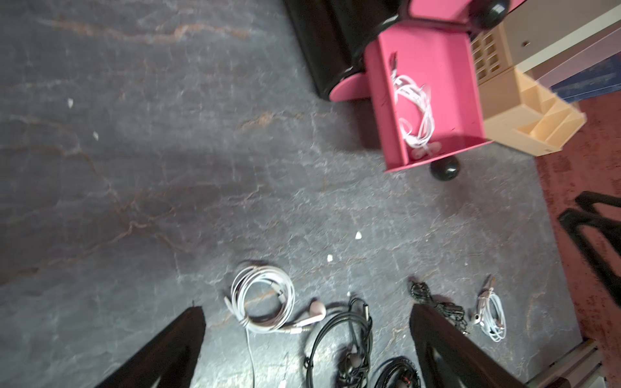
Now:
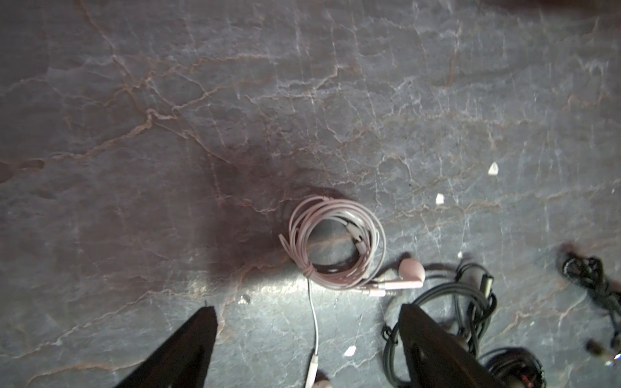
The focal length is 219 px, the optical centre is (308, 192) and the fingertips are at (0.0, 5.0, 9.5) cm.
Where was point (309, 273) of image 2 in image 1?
[245, 323]
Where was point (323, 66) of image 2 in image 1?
[250, 186]
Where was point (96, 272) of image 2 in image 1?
[67, 354]
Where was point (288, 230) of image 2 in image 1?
[230, 293]
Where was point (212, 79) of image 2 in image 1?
[177, 199]
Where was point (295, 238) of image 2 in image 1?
[235, 299]
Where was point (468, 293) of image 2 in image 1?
[356, 319]
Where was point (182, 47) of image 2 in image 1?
[158, 182]
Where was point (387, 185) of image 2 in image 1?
[296, 253]
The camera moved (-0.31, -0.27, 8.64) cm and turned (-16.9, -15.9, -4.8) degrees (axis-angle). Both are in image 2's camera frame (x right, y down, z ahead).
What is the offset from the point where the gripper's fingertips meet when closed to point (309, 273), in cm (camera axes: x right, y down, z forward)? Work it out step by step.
In image 1: (245, 323)
Lens distortion: small, but non-square pixels can throw off triangulation
Estimated depth ≈ 13.0 cm
Right of the camera ≈ 0.1 cm
Down from the camera ≈ 4.5 cm
From the fingertips = (right, down, depth) - fingertips = (0.1, 4.5, 13.0) - (0.0, 5.0, 9.5) = (0.1, -0.5, 3.5) cm
Between the fingers? no
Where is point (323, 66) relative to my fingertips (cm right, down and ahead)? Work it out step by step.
In image 1: (250, 186)
Lens distortion: small, but non-square pixels can throw off triangulation
Estimated depth ≈ 13.0 cm
Right of the camera ≈ 0.9 cm
Down from the camera ≈ -7.0 cm
From the fingertips = (right, down, depth) - fingertips = (0.9, -7.0, 13.0) - (0.0, 5.0, 9.5) = (0.9, -12.0, 3.5) cm
Between the fingers? no
